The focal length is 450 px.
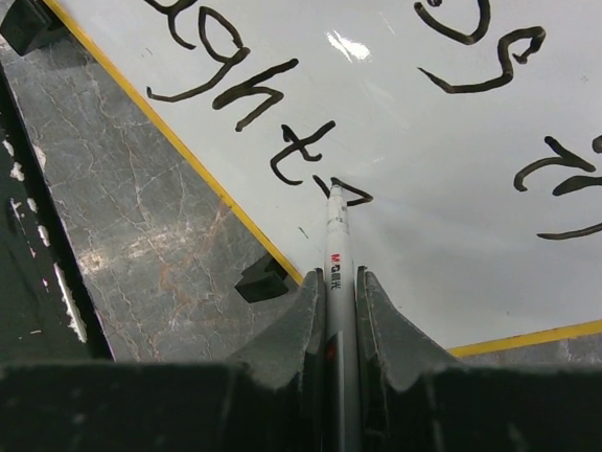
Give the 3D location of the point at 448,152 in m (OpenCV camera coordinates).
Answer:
(0.053, -0.026, 0.156)

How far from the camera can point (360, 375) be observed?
0.328 feet

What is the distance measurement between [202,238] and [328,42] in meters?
0.14

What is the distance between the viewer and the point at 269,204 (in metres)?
0.21

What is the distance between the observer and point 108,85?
0.776 feet

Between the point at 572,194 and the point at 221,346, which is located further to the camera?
the point at 221,346

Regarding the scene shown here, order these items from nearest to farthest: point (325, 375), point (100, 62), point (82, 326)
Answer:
point (325, 375), point (100, 62), point (82, 326)

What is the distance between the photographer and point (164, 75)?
200 millimetres

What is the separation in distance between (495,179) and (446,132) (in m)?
0.02

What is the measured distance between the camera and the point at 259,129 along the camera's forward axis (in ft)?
0.63

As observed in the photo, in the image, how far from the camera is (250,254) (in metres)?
0.26

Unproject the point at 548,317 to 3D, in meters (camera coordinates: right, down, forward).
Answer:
(0.102, 0.038, 0.176)

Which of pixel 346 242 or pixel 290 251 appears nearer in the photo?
pixel 346 242

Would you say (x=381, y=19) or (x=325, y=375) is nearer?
(x=325, y=375)

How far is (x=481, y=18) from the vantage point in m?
0.13

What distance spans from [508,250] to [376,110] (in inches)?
2.90

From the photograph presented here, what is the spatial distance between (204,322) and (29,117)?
0.448ft

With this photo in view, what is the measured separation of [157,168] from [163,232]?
0.03 meters

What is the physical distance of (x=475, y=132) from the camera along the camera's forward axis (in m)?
0.15

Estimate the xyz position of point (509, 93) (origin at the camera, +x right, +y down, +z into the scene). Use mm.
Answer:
(65, -41, 135)

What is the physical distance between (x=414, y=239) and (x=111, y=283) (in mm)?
167

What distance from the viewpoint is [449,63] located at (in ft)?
0.45

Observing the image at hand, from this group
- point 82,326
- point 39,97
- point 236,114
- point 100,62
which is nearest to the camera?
point 236,114
